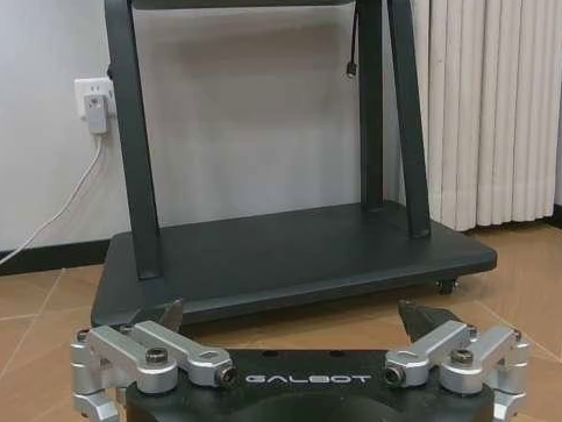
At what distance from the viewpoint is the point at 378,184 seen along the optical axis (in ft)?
3.53

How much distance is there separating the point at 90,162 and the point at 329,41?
631 millimetres

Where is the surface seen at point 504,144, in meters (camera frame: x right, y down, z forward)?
(0.529, -0.157, 1.083)

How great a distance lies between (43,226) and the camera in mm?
1037

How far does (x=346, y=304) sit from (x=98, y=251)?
61.4 centimetres

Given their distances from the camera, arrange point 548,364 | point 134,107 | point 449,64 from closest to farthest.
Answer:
1. point 548,364
2. point 134,107
3. point 449,64

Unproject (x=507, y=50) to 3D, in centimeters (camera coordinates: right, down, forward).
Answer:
(51.2, -36.3, 102.7)

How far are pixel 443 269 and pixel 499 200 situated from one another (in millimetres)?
434

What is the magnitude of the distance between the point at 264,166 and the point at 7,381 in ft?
2.27

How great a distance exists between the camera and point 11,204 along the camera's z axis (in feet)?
3.35

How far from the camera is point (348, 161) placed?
1.17 meters

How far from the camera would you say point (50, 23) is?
946 mm

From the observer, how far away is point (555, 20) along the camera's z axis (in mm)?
1032

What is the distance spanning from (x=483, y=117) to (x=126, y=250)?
0.85m

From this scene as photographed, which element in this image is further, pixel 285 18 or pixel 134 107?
pixel 285 18

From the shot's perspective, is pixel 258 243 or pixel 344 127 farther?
pixel 344 127

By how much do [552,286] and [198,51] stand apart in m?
0.88

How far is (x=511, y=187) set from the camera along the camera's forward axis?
111.3 cm

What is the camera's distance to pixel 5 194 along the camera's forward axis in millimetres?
1012

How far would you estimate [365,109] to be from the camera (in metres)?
1.03

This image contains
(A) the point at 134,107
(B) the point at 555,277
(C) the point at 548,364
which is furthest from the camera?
(B) the point at 555,277

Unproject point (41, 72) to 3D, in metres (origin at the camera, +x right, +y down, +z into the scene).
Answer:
(-0.519, -0.300, 0.965)

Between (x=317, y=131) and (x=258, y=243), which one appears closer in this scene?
(x=258, y=243)
